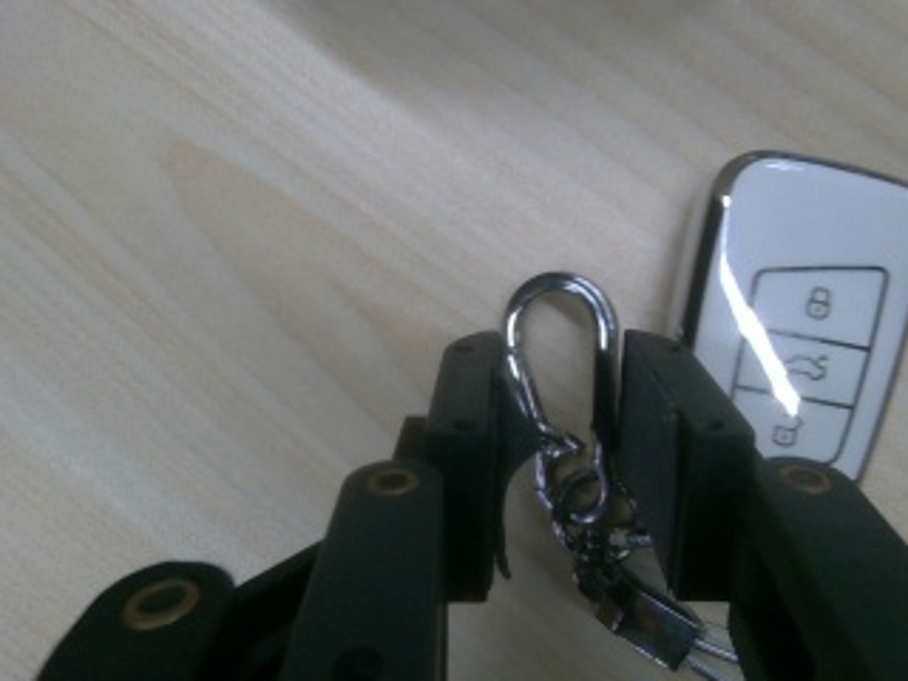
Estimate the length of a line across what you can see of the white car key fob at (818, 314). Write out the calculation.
Real size ≈ 4.5 cm
Endpoints: (682, 279), (904, 336)
Size in pixels = √((904 - 682)² + (336 - 279)²) = 229 px
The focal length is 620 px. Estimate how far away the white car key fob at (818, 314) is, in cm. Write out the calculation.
Distance = focal length × real size / size in pixels = 620 × 4.5 / 229 = 12.2 cm
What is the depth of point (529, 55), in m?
0.127
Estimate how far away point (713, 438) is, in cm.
7.1
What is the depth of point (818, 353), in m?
0.119
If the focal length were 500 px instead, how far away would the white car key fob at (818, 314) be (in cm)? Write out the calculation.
Distance = focal length × real size / size in pixels = 500 × 4.5 / 229 = 9.8 cm
